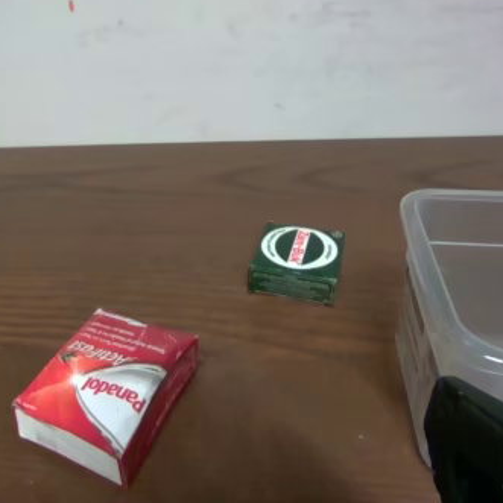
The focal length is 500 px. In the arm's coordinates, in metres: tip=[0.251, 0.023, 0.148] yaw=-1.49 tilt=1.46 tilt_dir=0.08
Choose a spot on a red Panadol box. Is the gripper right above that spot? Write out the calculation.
Red Panadol box: at (93, 406)
Going straight down, the gripper lands: below the picture
Error right in the picture ≈ -0.051 m
Error up in the picture ≈ 0.103 m
Picture right, in the arm's axes = (cos(yaw), sin(yaw)) = (cos(-1.49), sin(-1.49)) = (0.081, -0.997)
Picture up, in the arm's axes = (-sin(yaw), cos(yaw)) = (0.997, 0.081)
Move = error right × picture right + error up × picture up = -0.051 × (0.081, -0.997) + 0.103 × (0.997, 0.081) = (0.099, 0.059) m
Goal = tip + move = (0.251, 0.023) + (0.099, 0.059) = (0.350, 0.082) m
Length of the move = √(0.099² + 0.059²) = 0.115 m
Lined up (within 0.02 m)? 0.115 ≥ 0.02, so no
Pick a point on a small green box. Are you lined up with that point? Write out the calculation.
Small green box: at (295, 266)
Going straight down, the gripper lands: below the picture
Error right in the picture ≈ 0.076 m
Error up in the picture ≈ 0.222 m
Picture right, in the arm's axes = (cos(yaw), sin(yaw)) = (cos(-1.49), sin(-1.49)) = (0.081, -0.997)
Picture up, in the arm's axes = (-sin(yaw), cos(yaw)) = (0.997, 0.081)
Move = error right × picture right + error up × picture up = 0.076 × (0.081, -0.997) + 0.222 × (0.997, 0.081) = (0.227, -0.058) m
Goal = tip + move = (0.251, 0.023) + (0.227, -0.058) = (0.478, -0.035) m
Length of the move = √(0.227² + (-0.058)²) = 0.234 m
Lined up (within 0.02 m)? 0.234 ≥ 0.02, so no
